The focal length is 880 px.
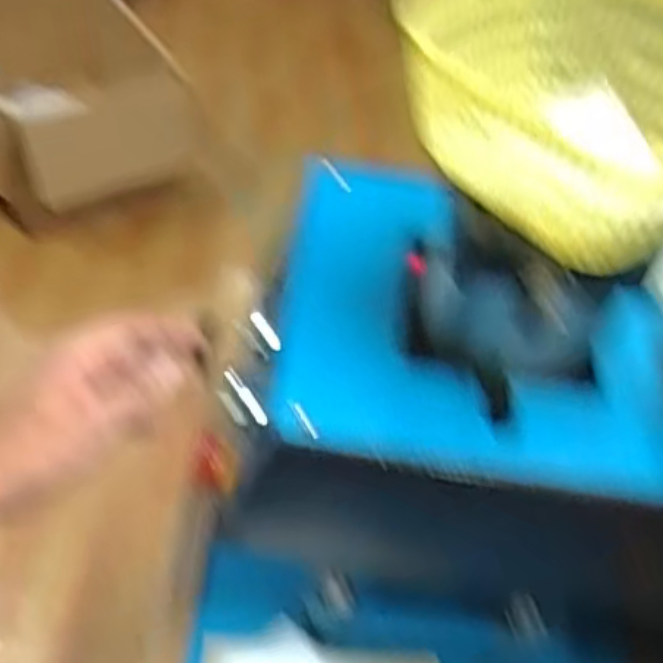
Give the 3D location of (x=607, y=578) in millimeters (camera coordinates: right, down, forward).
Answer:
(196, 175, 622)

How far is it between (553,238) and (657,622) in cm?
36.2

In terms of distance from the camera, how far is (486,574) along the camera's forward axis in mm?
626

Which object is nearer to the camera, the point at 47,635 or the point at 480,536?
the point at 480,536

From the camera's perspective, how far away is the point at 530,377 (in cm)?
50.5

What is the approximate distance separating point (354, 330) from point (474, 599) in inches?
8.98

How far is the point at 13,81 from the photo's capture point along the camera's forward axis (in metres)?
2.556

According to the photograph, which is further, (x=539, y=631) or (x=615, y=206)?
(x=539, y=631)

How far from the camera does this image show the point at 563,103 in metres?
0.523

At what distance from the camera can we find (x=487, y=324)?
49.3 cm

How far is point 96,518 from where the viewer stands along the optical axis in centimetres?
149.1

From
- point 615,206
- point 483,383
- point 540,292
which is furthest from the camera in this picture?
point 483,383

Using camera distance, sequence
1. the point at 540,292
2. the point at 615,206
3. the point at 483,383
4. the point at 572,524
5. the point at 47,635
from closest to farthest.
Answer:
the point at 615,206
the point at 540,292
the point at 483,383
the point at 572,524
the point at 47,635

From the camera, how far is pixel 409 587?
0.627 m

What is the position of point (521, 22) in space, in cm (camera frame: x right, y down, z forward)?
(10.1, -16.4, 50.8)

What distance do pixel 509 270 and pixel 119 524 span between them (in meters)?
1.172

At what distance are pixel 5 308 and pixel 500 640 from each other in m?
1.648

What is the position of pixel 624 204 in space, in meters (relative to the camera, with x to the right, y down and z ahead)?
(0.122, -0.052, 0.391)

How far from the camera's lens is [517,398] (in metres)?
0.500

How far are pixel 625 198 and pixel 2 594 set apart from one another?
140.5 centimetres

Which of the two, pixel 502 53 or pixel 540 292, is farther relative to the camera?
pixel 502 53

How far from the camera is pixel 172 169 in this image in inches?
84.59

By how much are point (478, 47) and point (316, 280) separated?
168 mm
